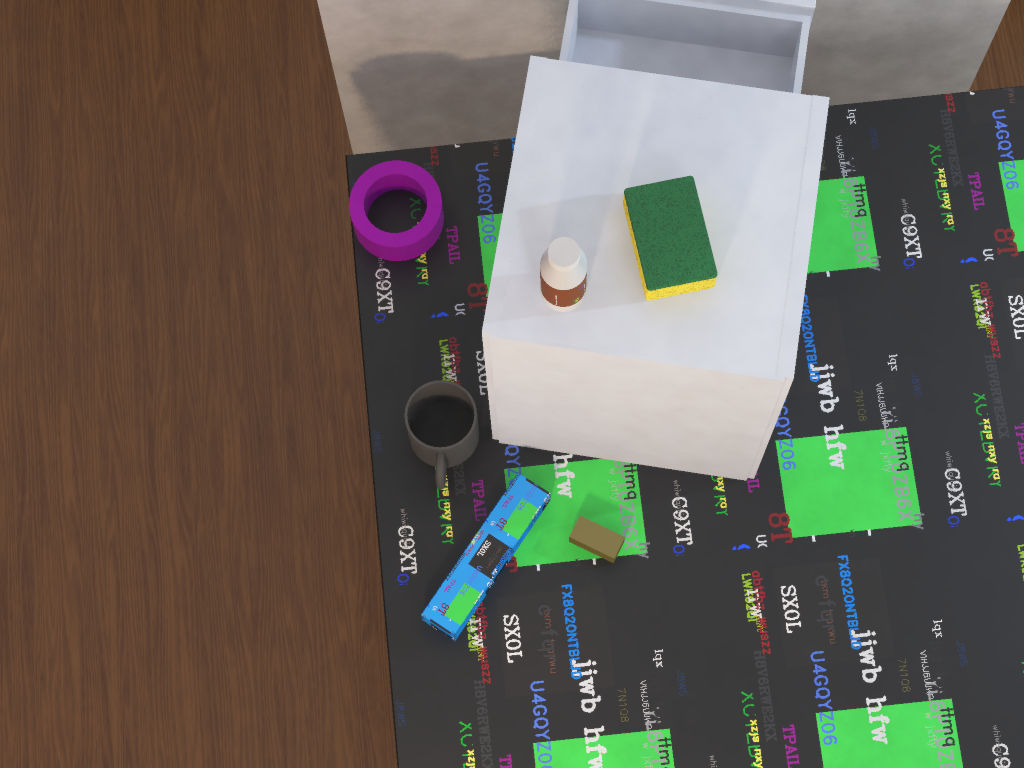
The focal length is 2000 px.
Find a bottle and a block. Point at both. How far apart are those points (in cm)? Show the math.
Bottle: at (563, 275), depth ≈ 188.8 cm
Block: at (596, 539), depth ≈ 228.0 cm
Gap across the image ≈ 28.4 cm
Depth gap = 228.0 − 188.8 = 39.2 cm
Straight-line distance = √(gap across the image² + depth gap²) = √(28.4² + 39.2²) = 48.4 cm
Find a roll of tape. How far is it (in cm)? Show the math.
Location: (390, 181)
Edge pixels: (386, 161), (406, 259)
Size in pixels = √((406 − 386)² + (259 − 161)²) = 100 px
Physical size ≈ 12.1 cm
Distance = focal length × physical size / size in pixels = 2000 × 12.1 / 100 = 242.0 cm
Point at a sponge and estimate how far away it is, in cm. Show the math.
Location: (669, 238)
Edge pixels: (656, 182), (683, 293)
Size in pixels = √((683 − 656)² + (293 − 182)²) = 114 px
Physical size ≈ 11.5 cm
Distance = focal length × physical size / size in pixels = 2000 × 11.5 / 114 = 201.8 cm
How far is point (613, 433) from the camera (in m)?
2.22
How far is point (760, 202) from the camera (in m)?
2.00
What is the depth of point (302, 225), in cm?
331.2
